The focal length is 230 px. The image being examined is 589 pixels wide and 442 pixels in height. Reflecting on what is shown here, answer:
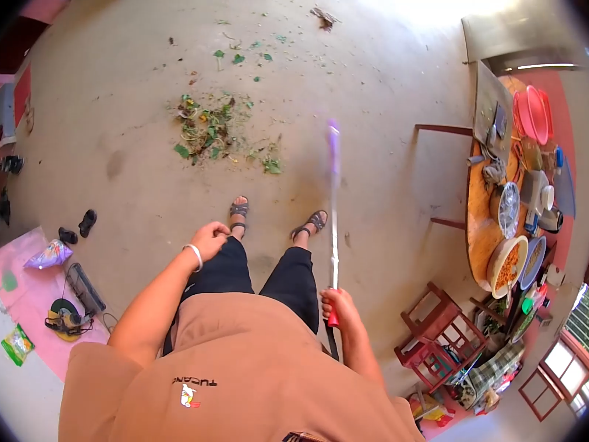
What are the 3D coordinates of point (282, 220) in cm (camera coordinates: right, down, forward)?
(-6.8, -0.2, 123.6)

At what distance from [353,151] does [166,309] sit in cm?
115.0

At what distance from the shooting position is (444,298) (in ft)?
4.245

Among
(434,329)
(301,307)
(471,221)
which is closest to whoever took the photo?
(301,307)

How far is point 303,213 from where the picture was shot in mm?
1242

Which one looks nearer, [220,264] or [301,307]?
[301,307]

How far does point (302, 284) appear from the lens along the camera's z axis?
0.685 m

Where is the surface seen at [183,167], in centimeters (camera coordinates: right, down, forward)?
(-60.3, -29.3, 110.5)

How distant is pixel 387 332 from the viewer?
1.549 meters

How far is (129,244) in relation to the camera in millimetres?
1199

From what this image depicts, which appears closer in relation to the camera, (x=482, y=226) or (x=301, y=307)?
(x=301, y=307)

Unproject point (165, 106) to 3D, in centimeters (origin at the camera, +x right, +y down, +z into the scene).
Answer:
(-70.9, -64.1, 98.0)

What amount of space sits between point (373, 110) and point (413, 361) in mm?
1996

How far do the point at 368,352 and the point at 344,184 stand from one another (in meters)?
0.952

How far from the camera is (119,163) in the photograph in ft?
3.414

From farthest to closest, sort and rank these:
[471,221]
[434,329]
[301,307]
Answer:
1. [434,329]
2. [471,221]
3. [301,307]

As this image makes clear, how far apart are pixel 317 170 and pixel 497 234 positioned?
3.214 ft

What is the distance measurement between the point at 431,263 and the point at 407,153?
2.728ft

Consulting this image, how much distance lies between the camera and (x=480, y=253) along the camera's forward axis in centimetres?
71.1

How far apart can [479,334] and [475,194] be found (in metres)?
1.209

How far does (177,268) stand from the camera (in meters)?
0.376

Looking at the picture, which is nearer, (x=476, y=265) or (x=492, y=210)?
(x=492, y=210)

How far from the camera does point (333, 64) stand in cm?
101.0
